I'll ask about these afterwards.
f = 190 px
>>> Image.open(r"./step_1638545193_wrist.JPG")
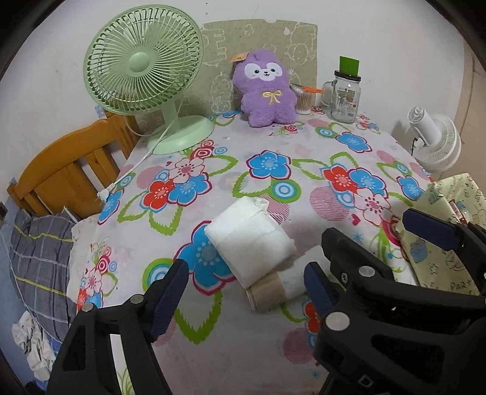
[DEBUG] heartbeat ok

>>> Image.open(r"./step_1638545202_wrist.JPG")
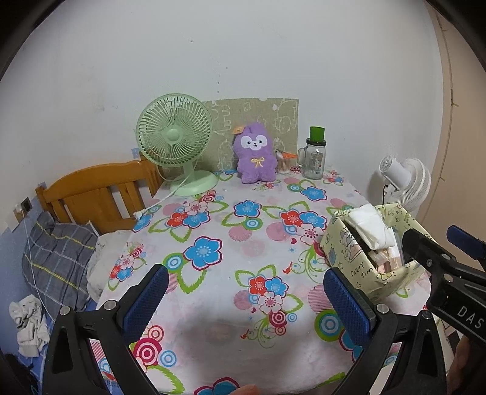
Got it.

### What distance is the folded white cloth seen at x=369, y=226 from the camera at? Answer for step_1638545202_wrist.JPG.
Around 25.2 cm

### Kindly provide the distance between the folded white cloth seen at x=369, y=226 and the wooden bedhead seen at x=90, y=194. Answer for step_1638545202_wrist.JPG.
Around 105.0 cm

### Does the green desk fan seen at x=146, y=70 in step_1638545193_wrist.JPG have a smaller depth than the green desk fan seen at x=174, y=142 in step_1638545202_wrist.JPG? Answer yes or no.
Yes

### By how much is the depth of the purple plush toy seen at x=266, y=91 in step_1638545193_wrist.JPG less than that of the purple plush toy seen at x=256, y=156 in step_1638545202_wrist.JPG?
24.5 cm

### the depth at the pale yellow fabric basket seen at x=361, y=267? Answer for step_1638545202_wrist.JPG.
Around 21.9 cm

